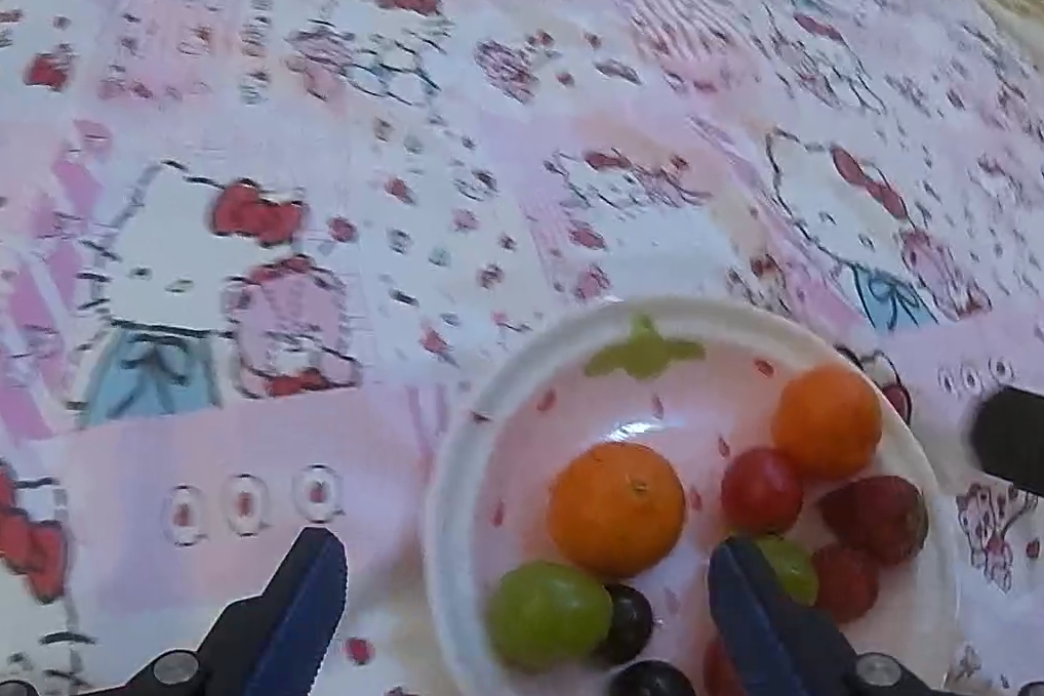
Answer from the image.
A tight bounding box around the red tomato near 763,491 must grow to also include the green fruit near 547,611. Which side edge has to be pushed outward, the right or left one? left
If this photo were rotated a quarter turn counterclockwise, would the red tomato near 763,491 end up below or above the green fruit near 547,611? above
